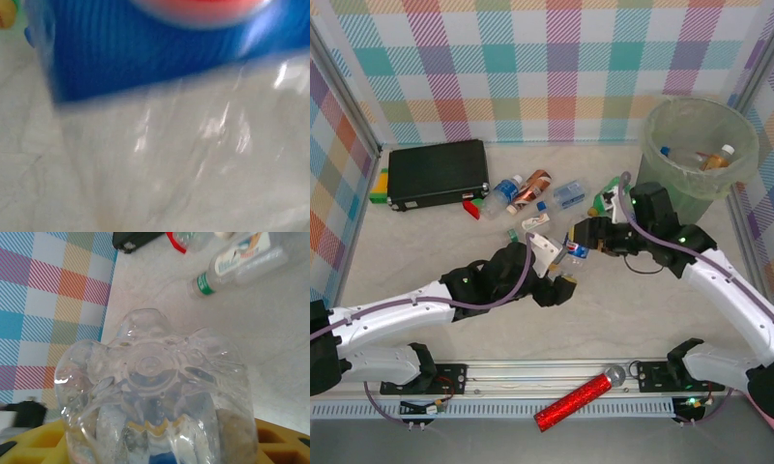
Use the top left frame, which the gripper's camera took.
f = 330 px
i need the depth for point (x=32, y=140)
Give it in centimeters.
29.5 centimeters
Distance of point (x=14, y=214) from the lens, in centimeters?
26.1 centimeters
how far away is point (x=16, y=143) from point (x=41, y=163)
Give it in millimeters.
29 millimeters
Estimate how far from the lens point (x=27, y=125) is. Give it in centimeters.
30.2 centimeters
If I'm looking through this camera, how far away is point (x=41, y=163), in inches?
11.2 inches
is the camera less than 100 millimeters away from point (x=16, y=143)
no
